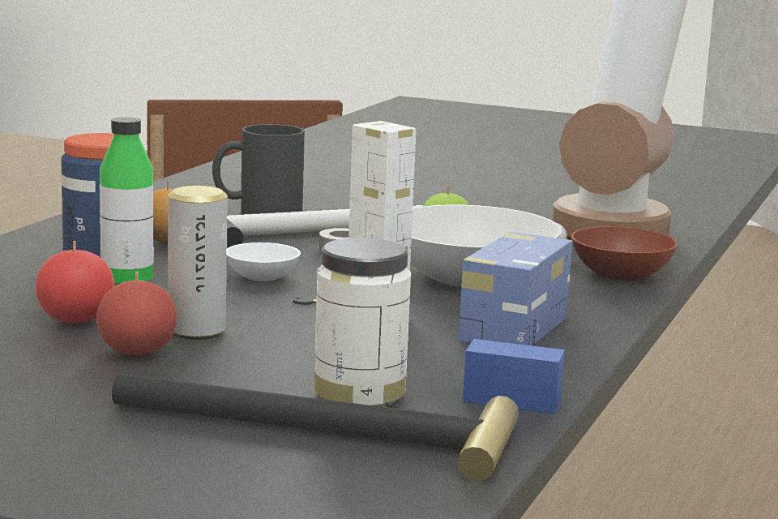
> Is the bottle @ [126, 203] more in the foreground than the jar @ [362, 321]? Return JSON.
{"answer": false}
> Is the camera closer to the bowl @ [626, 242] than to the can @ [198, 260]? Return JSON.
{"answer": false}
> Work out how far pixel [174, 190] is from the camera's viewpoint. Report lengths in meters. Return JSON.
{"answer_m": 1.33}
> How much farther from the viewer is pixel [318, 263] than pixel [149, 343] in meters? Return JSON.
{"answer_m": 0.34}
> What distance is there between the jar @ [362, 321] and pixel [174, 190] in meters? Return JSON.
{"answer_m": 0.26}
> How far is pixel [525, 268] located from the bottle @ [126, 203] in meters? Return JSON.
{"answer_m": 0.43}
